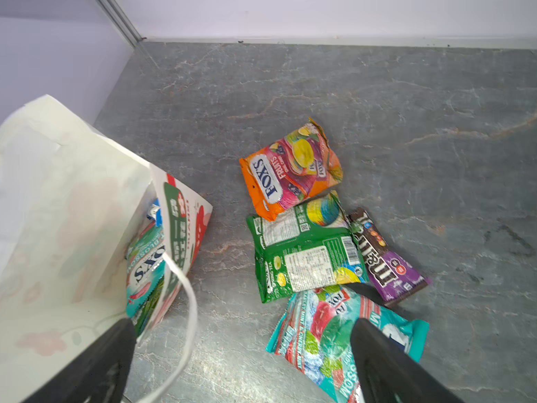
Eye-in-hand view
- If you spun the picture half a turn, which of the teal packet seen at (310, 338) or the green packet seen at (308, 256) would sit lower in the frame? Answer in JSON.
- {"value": "the green packet"}
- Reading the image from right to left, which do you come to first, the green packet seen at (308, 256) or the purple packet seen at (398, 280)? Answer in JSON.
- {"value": "the purple packet"}
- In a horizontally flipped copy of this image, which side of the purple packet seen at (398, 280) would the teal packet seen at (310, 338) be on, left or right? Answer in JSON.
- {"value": "right"}
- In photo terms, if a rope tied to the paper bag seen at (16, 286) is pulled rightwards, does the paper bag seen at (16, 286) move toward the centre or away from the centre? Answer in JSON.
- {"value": "toward the centre"}
